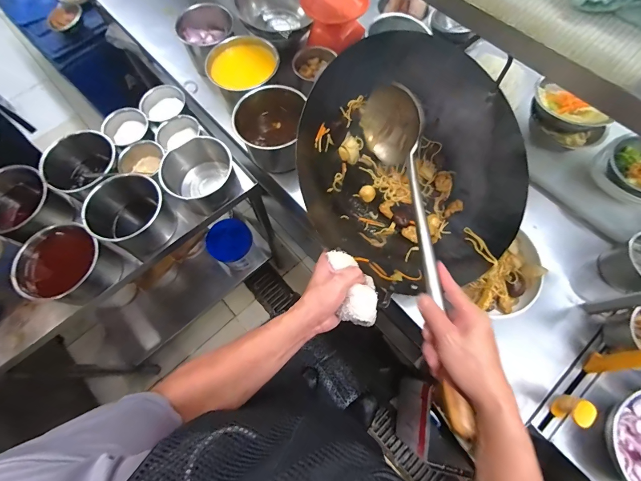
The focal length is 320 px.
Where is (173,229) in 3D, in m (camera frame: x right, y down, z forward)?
(-0.393, -0.029, 0.851)

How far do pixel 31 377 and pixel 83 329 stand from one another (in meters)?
0.561

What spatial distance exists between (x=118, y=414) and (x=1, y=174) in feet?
2.721

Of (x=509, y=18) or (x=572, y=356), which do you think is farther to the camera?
(x=572, y=356)

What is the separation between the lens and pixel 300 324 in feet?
1.436

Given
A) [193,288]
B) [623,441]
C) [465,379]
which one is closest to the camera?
[465,379]

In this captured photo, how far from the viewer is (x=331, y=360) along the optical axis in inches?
58.20

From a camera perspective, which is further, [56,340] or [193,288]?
[193,288]

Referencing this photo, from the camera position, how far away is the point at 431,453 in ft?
3.650

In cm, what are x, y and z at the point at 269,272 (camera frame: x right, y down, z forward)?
(-26.1, 16.5, 163.6)

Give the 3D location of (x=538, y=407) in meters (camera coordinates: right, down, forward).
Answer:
(0.419, 0.320, 0.622)

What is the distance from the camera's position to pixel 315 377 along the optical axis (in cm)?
137.5

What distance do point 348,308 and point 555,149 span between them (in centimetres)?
70.5

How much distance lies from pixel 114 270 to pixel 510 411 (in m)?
0.851

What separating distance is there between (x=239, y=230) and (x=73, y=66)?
4.116 ft

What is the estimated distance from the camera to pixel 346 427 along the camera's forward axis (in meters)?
1.293

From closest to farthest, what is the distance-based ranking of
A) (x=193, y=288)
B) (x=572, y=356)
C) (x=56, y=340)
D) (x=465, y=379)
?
(x=465, y=379)
(x=572, y=356)
(x=56, y=340)
(x=193, y=288)

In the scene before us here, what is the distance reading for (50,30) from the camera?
4.743 feet

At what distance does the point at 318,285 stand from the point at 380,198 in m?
0.278

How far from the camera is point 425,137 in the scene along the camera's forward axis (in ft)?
2.240

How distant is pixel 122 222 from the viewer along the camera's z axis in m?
0.886

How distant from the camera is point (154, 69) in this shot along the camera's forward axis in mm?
1418

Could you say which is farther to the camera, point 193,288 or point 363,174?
point 193,288
